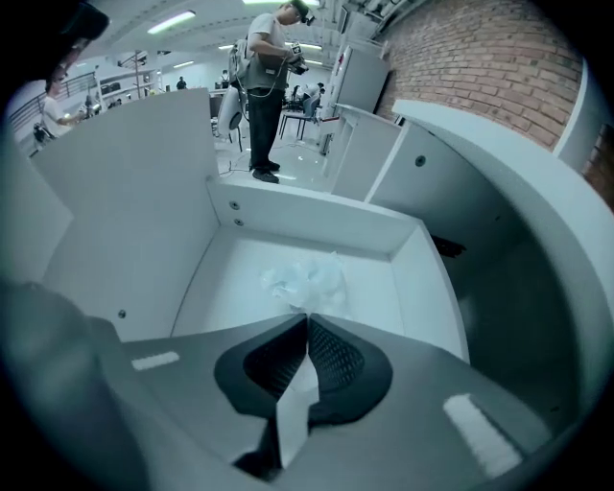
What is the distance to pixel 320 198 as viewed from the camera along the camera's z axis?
0.158m

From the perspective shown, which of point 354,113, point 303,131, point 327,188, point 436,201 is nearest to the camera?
point 436,201

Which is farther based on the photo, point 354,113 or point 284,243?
point 354,113

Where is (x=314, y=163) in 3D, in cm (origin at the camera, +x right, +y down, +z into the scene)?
(6.0, -97.1, 165.2)

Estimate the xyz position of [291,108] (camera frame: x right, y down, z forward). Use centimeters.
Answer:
(-30.9, -227.4, 193.4)

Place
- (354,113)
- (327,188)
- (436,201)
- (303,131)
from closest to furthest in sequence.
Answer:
1. (436,201)
2. (354,113)
3. (327,188)
4. (303,131)

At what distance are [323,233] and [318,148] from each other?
92.34 inches

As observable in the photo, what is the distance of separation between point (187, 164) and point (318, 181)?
1411 mm

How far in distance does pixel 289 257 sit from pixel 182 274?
0.134 m

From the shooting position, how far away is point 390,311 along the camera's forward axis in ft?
0.584

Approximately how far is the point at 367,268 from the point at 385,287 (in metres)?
0.039

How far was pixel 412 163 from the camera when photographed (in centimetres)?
13.8

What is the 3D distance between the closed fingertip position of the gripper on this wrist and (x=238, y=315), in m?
0.087

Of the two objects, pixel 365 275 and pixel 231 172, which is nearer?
pixel 365 275

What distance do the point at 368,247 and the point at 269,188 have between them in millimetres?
171

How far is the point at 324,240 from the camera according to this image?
213 mm

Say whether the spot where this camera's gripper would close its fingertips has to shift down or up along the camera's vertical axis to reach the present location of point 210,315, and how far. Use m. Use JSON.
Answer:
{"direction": "down", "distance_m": 0.030}

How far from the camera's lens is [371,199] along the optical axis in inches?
7.31

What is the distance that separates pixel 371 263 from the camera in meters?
0.221

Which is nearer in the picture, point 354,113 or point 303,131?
point 354,113

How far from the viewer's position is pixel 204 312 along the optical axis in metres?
0.136

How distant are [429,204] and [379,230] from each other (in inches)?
3.55

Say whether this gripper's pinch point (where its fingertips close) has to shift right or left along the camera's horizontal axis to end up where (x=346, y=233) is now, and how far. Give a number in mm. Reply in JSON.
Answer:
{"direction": "right", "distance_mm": 60}

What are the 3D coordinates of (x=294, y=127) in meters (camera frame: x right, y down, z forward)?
(-0.308, -2.326, 2.457)

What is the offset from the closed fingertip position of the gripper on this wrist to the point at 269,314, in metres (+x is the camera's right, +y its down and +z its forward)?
(-0.039, 0.029, 0.047)

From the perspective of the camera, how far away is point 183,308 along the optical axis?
0.130 meters

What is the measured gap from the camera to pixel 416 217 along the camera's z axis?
0.639ft
